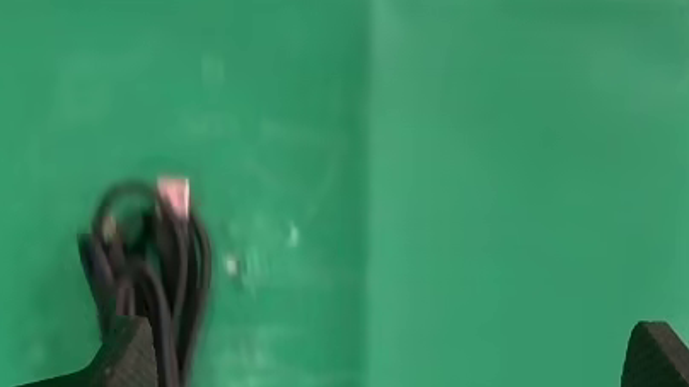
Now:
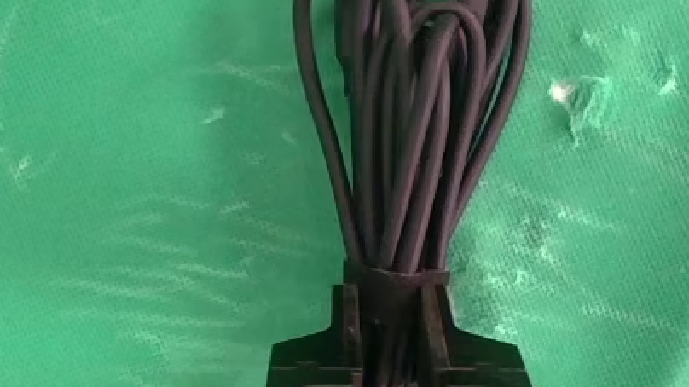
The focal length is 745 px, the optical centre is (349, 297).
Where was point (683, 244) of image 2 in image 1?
[341, 322]
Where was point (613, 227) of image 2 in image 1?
[295, 328]
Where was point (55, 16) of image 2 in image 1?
out of view
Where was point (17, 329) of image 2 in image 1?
out of view
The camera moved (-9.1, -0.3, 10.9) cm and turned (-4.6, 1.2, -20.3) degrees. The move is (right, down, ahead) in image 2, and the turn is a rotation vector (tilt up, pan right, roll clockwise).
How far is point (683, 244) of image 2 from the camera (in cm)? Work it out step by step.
Match in image 1: (341, 322)
Lens distortion: small
Corrected for the turn = (341, 322) rotated by (4.6, -1.2, 20.3) degrees = (328, 256)
Disparity in x = 328 − 683 = -355 px
Pixels from centre = 328 − 349 = -21 px
Depth = (focal length × move right − pixels from centre × move ahead) / disparity = (745 × (-9.1) − (-21) × 10.9) / (-355) = (-6779.5 − (-228.9)) / (-355) = -6550.6 / (-355) = 18.5 cm
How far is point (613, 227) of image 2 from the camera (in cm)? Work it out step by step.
Match in image 1: (295, 328)
Lens distortion: small
Corrected for the turn = (295, 328) rotated by (4.6, -1.2, 20.3) degrees = (283, 246)
Disparity in x = 283 − 613 = -330 px
Pixels from centre = 283 − 349 = -66 px
Depth = (focal length × move right − pixels from centre × move ahead) / disparity = (745 × (-9.1) − (-66) × 10.9) / (-330) = (-6779.5 − (-719.4)) / (-330) = -6060.1 / (-330) = 18.4 cm
